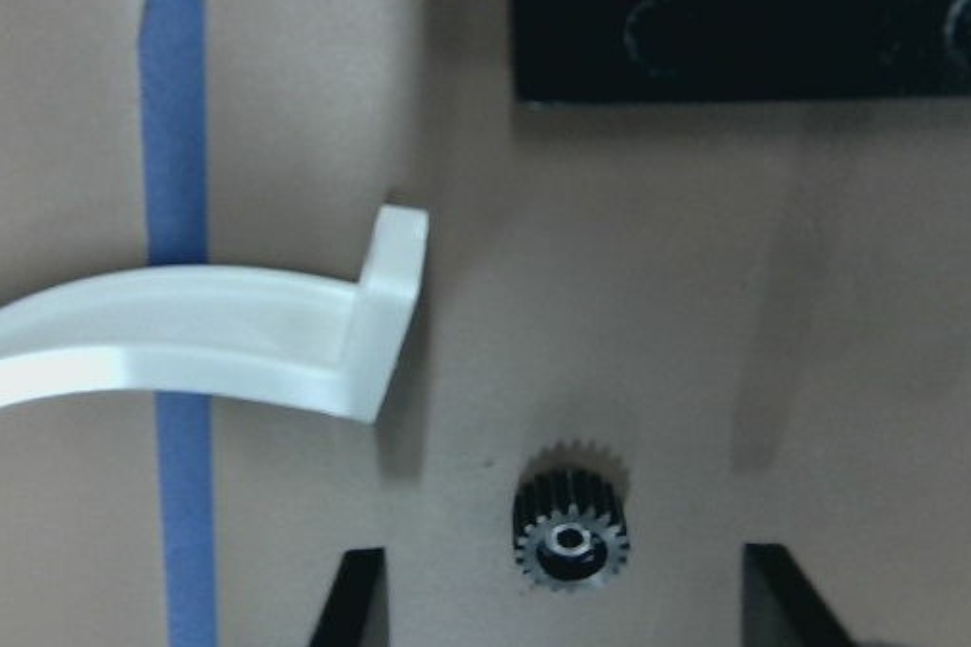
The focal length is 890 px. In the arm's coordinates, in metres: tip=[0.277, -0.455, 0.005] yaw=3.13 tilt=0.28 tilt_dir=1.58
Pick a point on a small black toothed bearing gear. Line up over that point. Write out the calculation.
Small black toothed bearing gear: pixel (571, 536)
Spot straight below the gripper: (560, 573)
Gap right in the image ≈ 0.003 m
Gap up in the image ≈ 0.006 m
Image right, in the arm's axes = (cos(yaw), sin(yaw)) = (cos(3.13), sin(3.13)) = (-1.000, 0.012)
Image up, in the arm's axes = (-sin(yaw), cos(yaw)) = (-0.012, -1.000)
Move = gap right * image right + gap up * image up = 0.003 * (-1.000, 0.012) + 0.006 * (-0.012, -1.000) = (-0.003, -0.006) m
Goal = tip + move = (0.277, -0.455) + (-0.003, -0.006) = (0.274, -0.461) m
Length of the move = sqrt((-0.003)^2 + (-0.006)^2) = 0.007 m
Lined up before the move (within 0.02 m)? 0.007 < 0.02, so yes
